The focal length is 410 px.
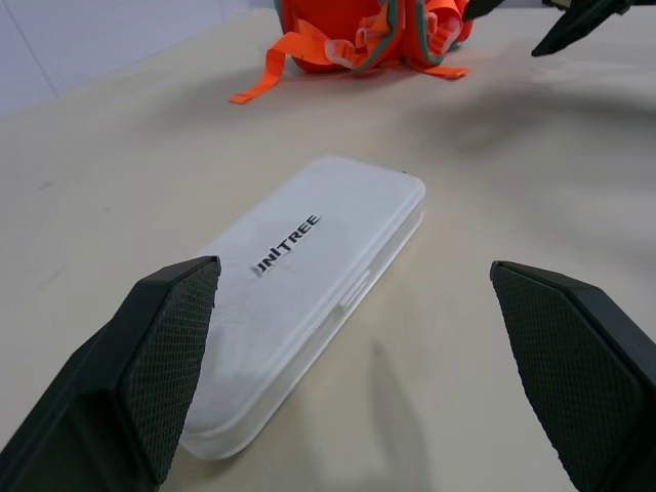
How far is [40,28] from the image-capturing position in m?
0.512

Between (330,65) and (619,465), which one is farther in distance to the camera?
(330,65)

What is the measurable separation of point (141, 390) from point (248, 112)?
1.283ft

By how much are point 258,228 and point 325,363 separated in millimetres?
77

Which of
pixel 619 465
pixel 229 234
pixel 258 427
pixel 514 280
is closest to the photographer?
pixel 619 465

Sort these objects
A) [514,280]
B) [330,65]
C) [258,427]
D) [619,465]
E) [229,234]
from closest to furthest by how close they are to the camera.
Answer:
1. [619,465]
2. [514,280]
3. [258,427]
4. [229,234]
5. [330,65]

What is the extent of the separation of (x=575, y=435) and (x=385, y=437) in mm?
98

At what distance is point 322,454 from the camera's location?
154mm

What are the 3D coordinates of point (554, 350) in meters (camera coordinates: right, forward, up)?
(0.043, 0.076, -0.019)

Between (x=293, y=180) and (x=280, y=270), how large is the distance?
77 millimetres

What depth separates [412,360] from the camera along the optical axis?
0.180 m

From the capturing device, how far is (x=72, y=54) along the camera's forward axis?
0.549m

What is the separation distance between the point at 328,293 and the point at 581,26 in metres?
0.251

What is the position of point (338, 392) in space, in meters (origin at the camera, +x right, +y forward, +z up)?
(0.005, 0.172, -0.062)

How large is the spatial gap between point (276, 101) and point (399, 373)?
338mm

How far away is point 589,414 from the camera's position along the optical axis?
0.218 feet

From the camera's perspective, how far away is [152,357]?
65mm

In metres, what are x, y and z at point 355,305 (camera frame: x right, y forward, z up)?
(0.013, 0.202, -0.029)

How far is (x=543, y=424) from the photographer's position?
0.079 metres

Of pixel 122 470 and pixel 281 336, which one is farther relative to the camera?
pixel 281 336

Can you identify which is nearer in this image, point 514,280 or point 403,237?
point 514,280

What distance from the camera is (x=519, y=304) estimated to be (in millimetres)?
91

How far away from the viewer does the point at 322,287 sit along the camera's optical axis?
0.586ft
